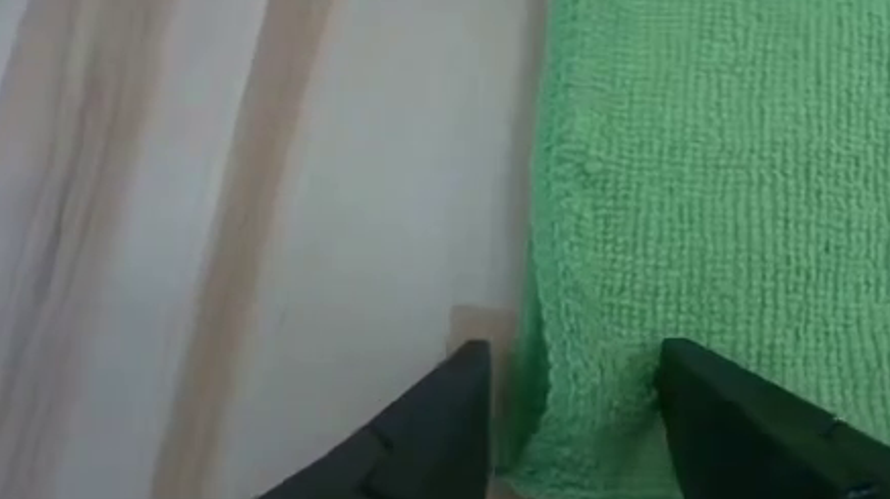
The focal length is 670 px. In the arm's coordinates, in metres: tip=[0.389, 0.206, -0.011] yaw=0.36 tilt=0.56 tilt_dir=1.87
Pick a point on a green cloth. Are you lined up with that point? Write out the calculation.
Green cloth: at (848, 151)
Spot straight below the gripper: (578, 362)
Error right in the picture ≈ 0.051 m
Error up in the picture ≈ 0.039 m
Picture right, in the arm's axes = (cos(yaw), sin(yaw)) = (cos(0.36), sin(0.36)) = (0.936, 0.352)
Picture up, in the arm's axes = (-sin(yaw), cos(yaw)) = (-0.352, 0.936)
Move = error right × picture right + error up × picture up = 0.051 × (0.936, 0.352) + 0.039 × (-0.352, 0.936) = (0.034, 0.054) m
Target = tip + move = (0.389, 0.206) + (0.034, 0.054) = (0.423, 0.260) m
Distance to move = √(0.034² + 0.054²) = 0.064 m
Lined up (within 0.02 m)? 0.064 ≥ 0.02, so no
